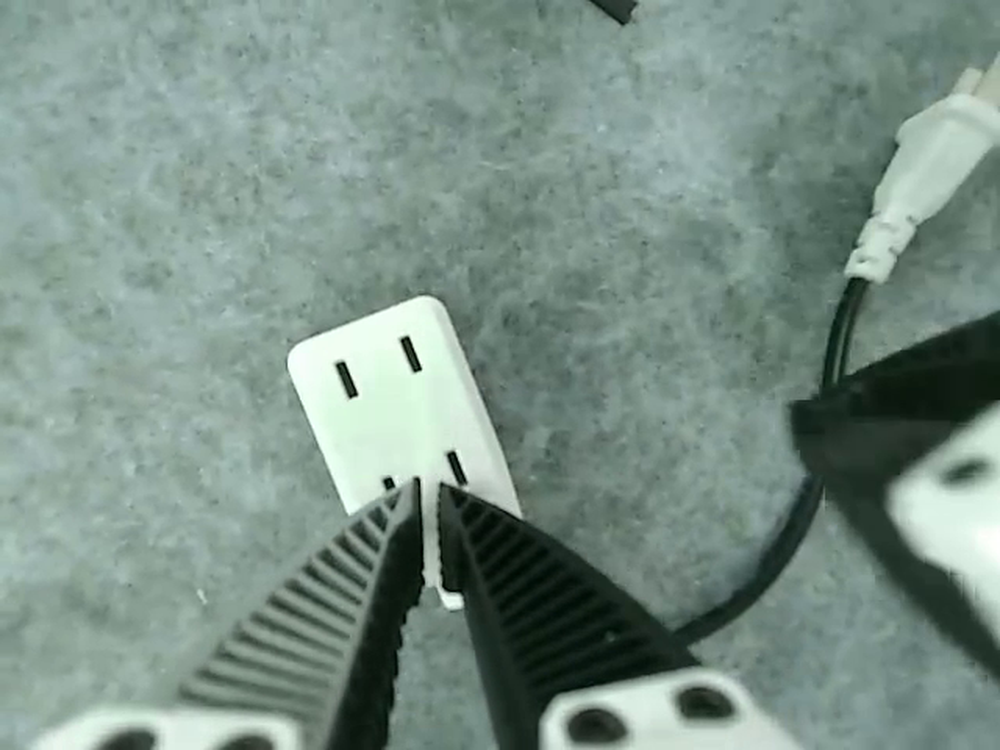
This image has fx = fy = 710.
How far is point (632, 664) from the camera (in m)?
0.08
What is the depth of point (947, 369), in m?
0.08
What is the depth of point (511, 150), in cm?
11.7
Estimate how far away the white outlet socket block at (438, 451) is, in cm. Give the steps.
Physical size ≈ 3.0 cm
Edges: (338, 491), (495, 429)
Size in pixels = sqrt((495 - 338)^2 + (491 - 429)^2) = 169 px
Depth = focal length * physical size / size in pixels = 710 * 3.0 / 169 = 12.6 cm
